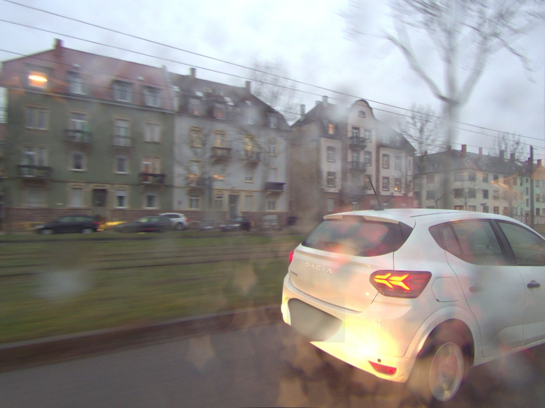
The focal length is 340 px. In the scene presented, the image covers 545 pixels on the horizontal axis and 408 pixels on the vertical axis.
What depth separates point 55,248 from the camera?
11.8 metres

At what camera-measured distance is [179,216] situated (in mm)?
33091

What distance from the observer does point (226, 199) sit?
3951 cm

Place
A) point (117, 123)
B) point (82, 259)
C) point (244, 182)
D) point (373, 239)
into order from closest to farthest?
point (373, 239), point (82, 259), point (117, 123), point (244, 182)

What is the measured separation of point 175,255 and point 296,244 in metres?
7.79

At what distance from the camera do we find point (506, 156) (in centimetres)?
3142

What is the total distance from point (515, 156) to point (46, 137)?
144 feet

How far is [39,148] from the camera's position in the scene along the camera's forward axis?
31.4 meters

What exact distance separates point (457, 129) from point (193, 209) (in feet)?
106

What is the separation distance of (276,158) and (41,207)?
82.9ft

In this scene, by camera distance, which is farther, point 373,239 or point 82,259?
point 82,259

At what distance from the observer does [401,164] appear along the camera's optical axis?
5429 cm

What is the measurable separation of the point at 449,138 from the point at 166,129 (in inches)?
1287

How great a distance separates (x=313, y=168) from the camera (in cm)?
4746

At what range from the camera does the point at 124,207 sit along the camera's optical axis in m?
34.2

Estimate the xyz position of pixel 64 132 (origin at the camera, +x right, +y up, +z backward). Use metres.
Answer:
(-19.43, 6.42, -31.94)

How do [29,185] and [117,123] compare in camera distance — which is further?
[117,123]

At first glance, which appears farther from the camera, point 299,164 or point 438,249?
point 299,164

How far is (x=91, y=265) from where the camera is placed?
26.1ft

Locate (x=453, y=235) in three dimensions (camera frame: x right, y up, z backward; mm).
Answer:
(1566, -264, -2861)

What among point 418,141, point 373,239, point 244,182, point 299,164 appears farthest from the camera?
point 299,164

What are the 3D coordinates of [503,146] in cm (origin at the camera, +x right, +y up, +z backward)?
(2196, 525, -3130)

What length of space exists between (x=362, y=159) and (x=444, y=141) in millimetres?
42642
